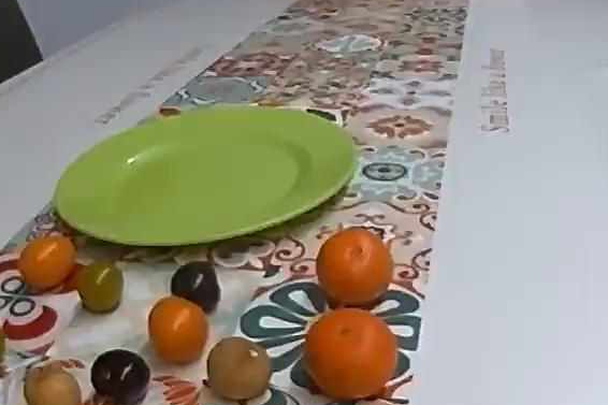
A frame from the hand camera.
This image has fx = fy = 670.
Query: If you faced the camera, which of your ears, right or left, would be farther from the smaller orange fruit at (x=174, y=323)? Answer in JSON.
Result: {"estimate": "left"}
Query: Which side edge of the frame is the smaller orange fruit at (x=174, y=323) farthest from: left or right? Answer in JSON.
Result: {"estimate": "right"}
